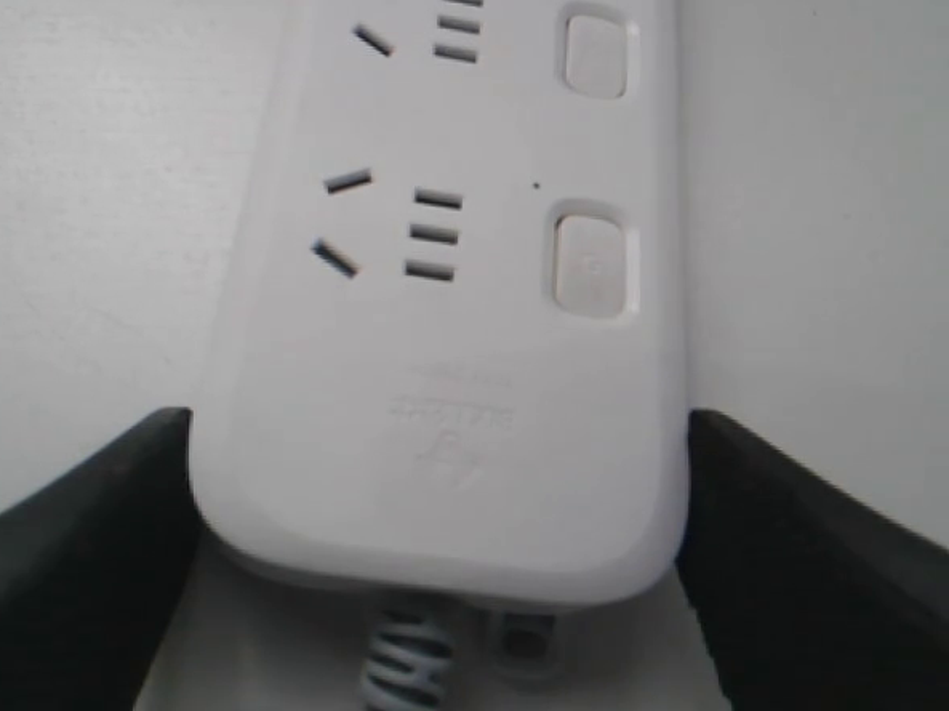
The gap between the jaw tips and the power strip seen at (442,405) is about 2.8 cm.
